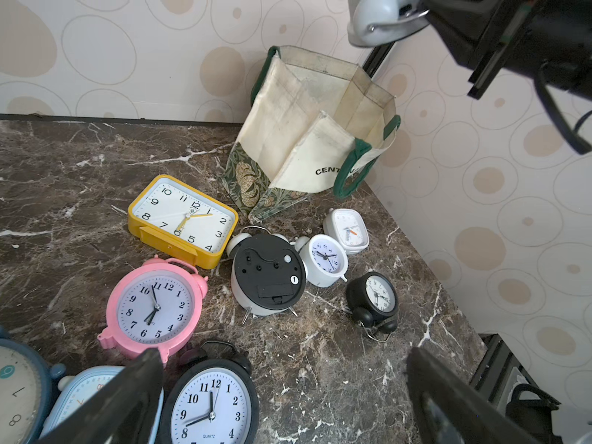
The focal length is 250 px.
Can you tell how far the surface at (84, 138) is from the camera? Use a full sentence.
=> The surface at (84, 138) has a depth from the camera of 411 mm.
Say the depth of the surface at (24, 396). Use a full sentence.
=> The scene depth at the surface at (24, 396) is 213 mm.
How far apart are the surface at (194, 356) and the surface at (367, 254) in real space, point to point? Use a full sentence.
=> In the real scene, the surface at (194, 356) and the surface at (367, 254) are separated by 415 mm, point to point.
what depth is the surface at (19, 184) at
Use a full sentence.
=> The distance from the camera to the surface at (19, 184) is 327 mm.
